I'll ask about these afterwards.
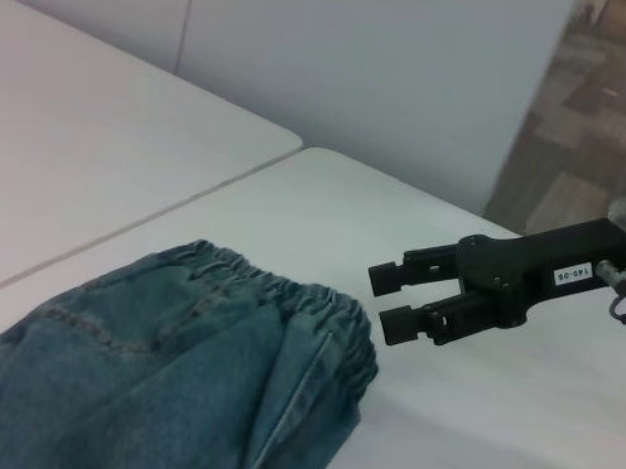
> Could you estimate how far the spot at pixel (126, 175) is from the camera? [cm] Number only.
62.6
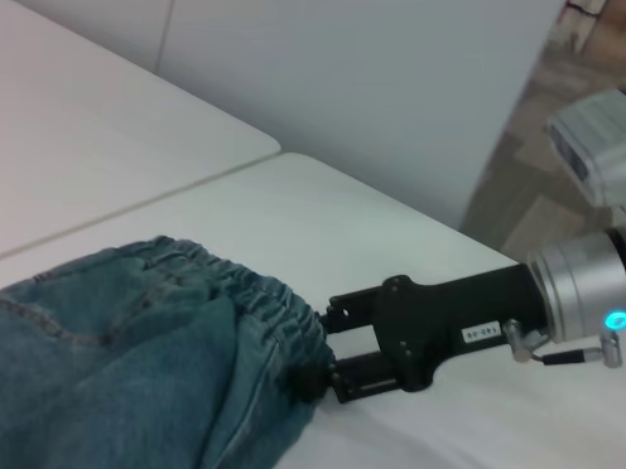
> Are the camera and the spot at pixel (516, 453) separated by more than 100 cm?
No
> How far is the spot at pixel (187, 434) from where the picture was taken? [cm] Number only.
36.8
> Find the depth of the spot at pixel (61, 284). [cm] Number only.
42.0
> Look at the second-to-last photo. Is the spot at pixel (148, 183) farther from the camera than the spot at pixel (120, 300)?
Yes
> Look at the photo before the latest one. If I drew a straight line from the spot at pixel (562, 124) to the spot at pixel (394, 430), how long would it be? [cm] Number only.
323.3
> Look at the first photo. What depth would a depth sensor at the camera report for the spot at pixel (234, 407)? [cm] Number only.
38.9
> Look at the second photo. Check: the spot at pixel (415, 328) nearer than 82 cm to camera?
Yes
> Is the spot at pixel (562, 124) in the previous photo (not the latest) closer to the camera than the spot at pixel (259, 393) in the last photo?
No
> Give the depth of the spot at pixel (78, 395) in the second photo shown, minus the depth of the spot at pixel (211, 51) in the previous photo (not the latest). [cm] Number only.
-49.8
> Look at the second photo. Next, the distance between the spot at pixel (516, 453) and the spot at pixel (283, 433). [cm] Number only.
15.7
